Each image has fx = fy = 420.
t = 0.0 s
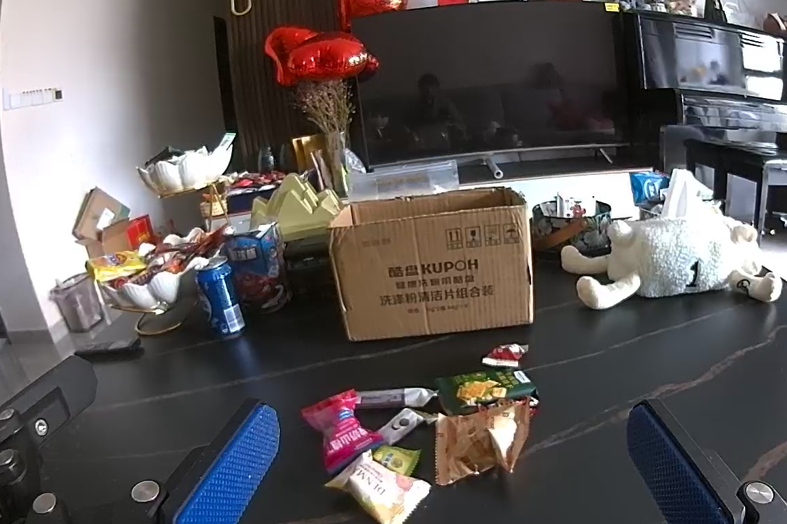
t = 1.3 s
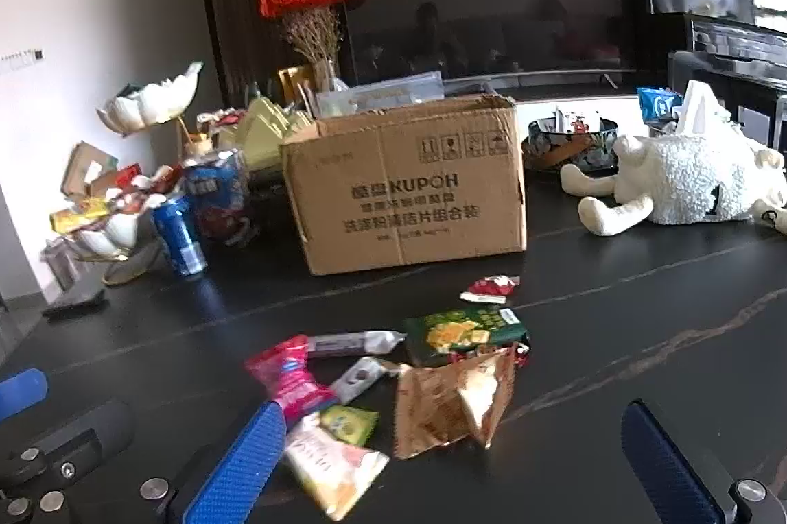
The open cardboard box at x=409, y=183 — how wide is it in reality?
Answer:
23.2 centimeters.
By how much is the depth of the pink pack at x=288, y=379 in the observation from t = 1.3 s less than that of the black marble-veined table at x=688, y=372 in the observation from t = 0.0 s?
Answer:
10.7 centimeters.
